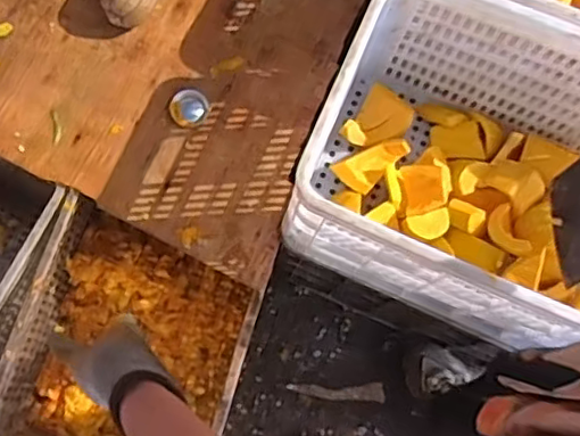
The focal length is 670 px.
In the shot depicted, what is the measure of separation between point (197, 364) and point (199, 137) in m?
0.399

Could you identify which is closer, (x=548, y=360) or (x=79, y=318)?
(x=548, y=360)

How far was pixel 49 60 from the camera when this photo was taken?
110.4 centimetres

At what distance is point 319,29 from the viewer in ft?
3.828

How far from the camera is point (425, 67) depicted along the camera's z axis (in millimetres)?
1087

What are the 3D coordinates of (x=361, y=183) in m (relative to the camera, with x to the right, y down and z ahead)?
(0.109, -0.055, 1.071)

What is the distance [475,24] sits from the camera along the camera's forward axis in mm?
943

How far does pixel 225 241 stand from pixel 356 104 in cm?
32.6

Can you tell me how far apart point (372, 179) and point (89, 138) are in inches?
18.36

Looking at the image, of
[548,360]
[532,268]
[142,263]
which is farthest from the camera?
[142,263]

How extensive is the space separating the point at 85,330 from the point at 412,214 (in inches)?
23.13

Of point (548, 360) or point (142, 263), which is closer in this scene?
point (548, 360)

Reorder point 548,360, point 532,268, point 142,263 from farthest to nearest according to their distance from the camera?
point 142,263
point 532,268
point 548,360

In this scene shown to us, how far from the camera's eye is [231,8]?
1.158 meters

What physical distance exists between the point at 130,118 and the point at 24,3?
0.927 ft

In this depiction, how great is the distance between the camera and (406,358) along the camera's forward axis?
1328 millimetres

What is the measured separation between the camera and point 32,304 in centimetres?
102.7

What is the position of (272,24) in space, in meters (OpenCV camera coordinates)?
(-0.033, -0.335, 1.158)

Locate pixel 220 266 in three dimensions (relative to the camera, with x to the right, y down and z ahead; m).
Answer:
(-0.113, 0.077, 1.058)

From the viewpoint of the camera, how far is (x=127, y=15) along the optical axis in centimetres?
106.4

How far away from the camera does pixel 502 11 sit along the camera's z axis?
0.906 meters

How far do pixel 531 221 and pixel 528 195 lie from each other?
0.042 metres
